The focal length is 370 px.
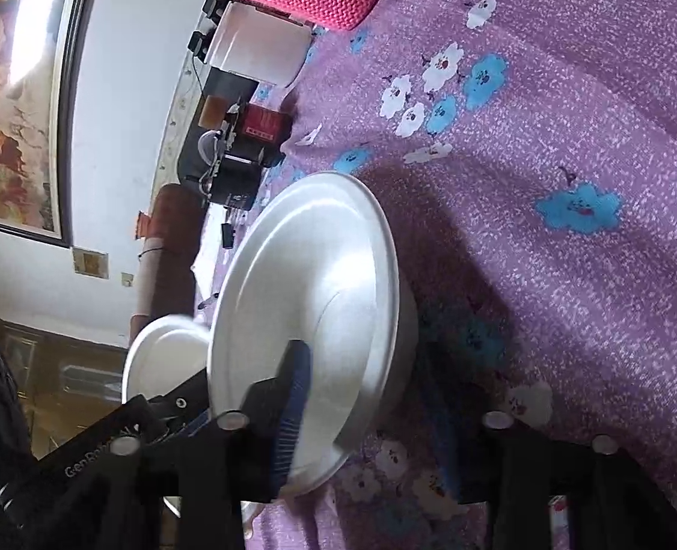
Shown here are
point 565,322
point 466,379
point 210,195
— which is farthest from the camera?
point 210,195

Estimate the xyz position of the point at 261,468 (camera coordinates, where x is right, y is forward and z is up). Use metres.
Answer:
(-0.017, 0.072, -0.042)

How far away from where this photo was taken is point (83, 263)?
7.437 feet

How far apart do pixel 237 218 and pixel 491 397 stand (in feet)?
1.36

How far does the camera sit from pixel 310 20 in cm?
24.3

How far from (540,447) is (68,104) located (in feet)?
6.89

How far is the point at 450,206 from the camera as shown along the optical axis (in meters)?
0.13

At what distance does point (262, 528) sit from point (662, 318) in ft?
0.99

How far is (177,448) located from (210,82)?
5.203ft

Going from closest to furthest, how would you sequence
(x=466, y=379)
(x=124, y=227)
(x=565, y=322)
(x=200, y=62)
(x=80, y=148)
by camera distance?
1. (x=565, y=322)
2. (x=466, y=379)
3. (x=200, y=62)
4. (x=80, y=148)
5. (x=124, y=227)

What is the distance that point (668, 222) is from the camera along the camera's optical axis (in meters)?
0.06

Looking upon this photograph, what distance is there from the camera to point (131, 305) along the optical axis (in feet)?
9.03

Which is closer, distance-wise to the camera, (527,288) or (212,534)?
(212,534)

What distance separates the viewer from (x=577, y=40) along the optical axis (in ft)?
0.27

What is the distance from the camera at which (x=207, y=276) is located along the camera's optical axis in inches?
23.45

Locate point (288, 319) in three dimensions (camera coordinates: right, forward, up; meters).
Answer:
(-0.025, 0.186, -0.022)

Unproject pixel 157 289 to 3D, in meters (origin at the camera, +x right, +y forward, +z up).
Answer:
(-0.793, 1.493, -0.071)

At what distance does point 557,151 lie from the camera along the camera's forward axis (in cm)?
9.0

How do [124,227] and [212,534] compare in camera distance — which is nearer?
[212,534]

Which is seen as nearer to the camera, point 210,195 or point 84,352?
point 210,195

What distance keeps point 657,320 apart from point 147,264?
1.77 meters

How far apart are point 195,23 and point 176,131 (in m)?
0.57

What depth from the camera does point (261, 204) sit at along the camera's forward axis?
14.77 inches
